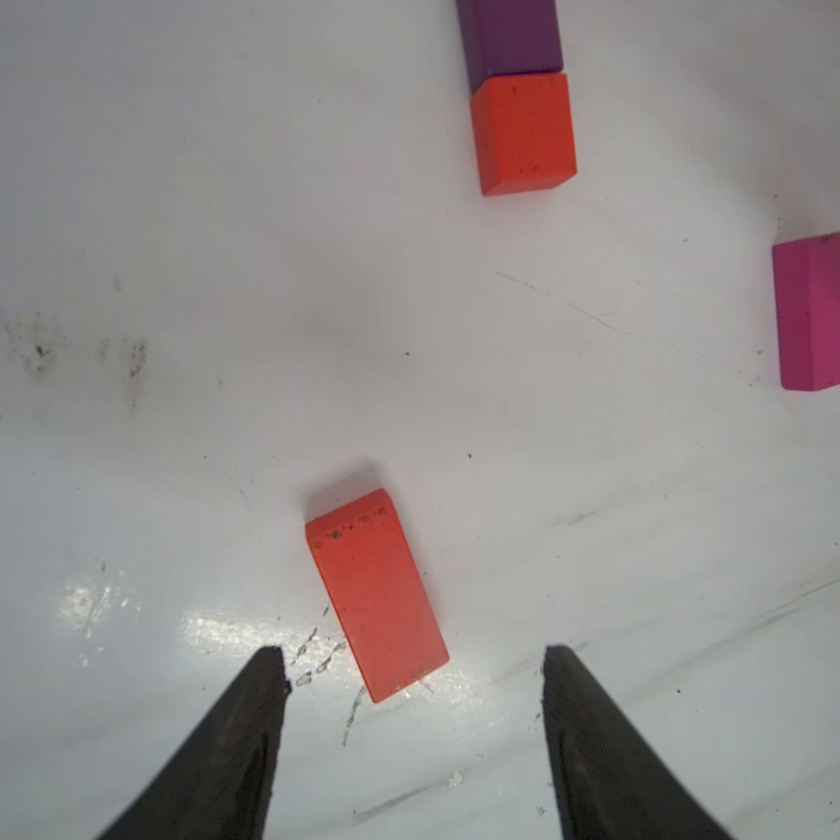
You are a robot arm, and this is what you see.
end effector tip to the loose red block at pixel column 376, row 593 distance ... 6 cm
the purple block at pixel column 510, row 36 approach depth from the fingertips ... 12 cm
gripper-frame up/down to the purple block at pixel column 510, row 36 ... up 12 cm
the purple block at pixel column 510, row 36 lateral offset from the gripper axis ... right 3 cm
